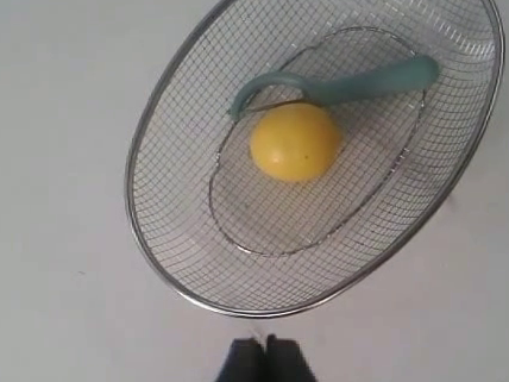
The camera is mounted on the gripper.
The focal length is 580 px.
* **true width of the yellow lemon:** 6.1 cm
